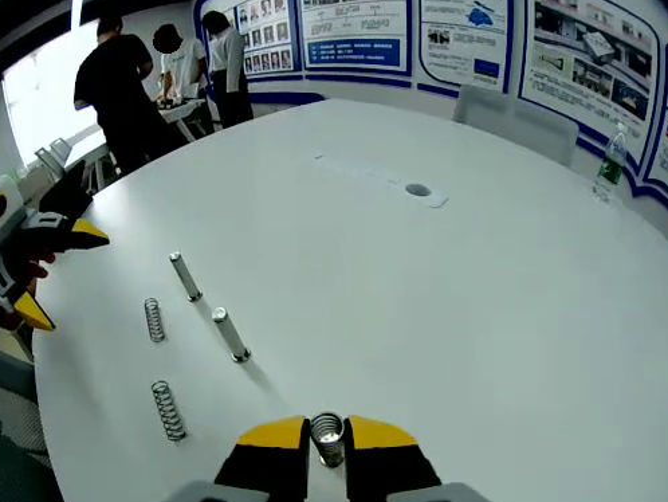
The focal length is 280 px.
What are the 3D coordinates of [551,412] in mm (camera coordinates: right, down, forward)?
(187, 128, 155)

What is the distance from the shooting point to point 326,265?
29.9cm

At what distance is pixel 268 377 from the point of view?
0.201 metres

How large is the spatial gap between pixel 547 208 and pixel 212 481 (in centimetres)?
60.3

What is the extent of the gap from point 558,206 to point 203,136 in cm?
250.5

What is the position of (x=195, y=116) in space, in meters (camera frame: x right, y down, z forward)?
(-1.153, -1.182, 2.005)

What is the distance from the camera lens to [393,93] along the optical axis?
2086 millimetres

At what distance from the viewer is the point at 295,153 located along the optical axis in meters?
0.564

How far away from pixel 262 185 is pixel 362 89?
229.0 cm

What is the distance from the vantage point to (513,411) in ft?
0.539

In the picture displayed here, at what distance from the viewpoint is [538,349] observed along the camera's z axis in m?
0.204

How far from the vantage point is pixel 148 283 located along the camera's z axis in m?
0.286

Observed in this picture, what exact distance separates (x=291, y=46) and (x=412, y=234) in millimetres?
3059

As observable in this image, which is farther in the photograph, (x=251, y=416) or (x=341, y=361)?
(x=341, y=361)

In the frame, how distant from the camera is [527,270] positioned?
0.286m

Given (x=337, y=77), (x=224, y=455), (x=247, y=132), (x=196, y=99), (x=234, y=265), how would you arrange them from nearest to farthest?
(x=224, y=455) < (x=234, y=265) < (x=247, y=132) < (x=196, y=99) < (x=337, y=77)

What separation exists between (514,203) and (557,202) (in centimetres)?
14.1

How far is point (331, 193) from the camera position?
419 millimetres

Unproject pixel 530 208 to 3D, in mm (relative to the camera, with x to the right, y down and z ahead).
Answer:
(339, -84, 402)

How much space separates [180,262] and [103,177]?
2.429 meters

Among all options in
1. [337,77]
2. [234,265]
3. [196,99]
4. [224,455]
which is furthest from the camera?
[337,77]

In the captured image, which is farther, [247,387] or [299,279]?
[299,279]

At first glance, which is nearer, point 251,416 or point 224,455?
point 224,455
